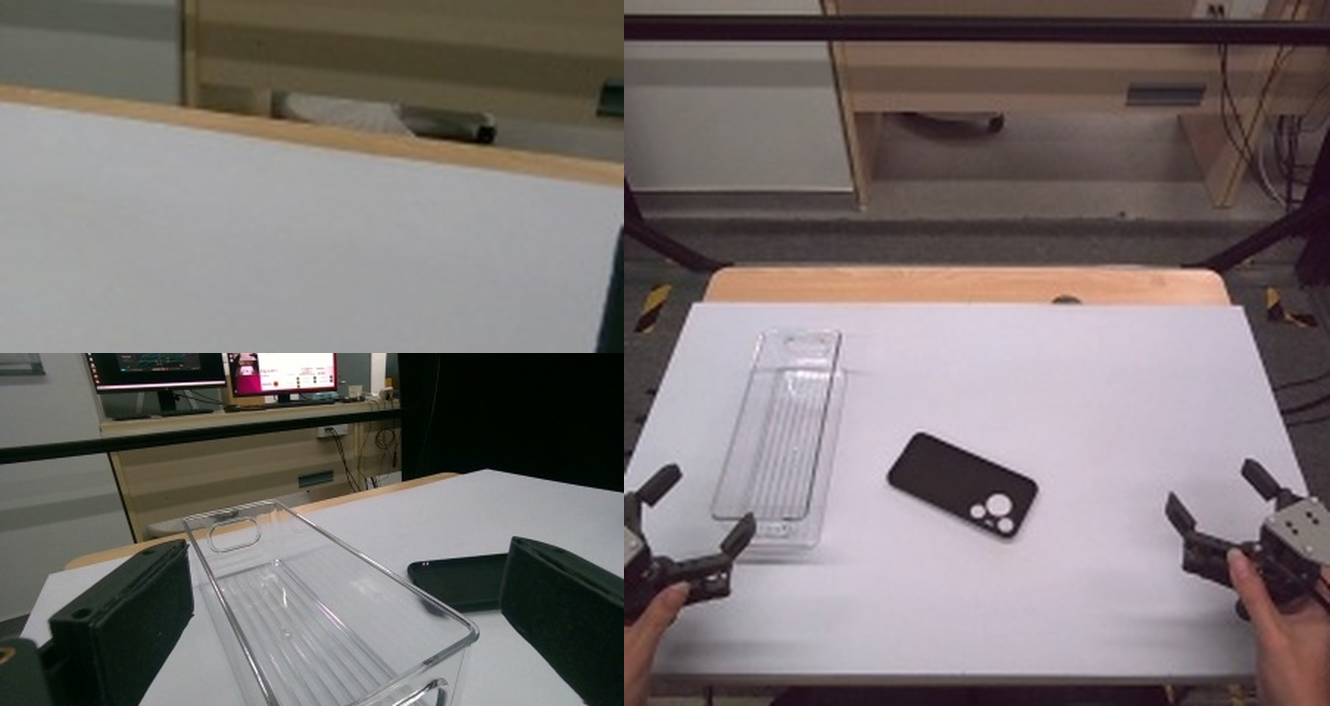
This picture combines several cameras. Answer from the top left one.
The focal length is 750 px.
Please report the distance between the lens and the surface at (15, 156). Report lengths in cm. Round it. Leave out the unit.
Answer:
43
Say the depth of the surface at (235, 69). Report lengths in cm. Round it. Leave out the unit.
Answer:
161
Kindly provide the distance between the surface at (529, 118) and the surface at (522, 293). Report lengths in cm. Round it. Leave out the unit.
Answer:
123
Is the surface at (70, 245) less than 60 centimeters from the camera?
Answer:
Yes.
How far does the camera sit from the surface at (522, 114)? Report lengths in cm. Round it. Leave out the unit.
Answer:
150
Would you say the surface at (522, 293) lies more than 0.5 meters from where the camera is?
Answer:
No.
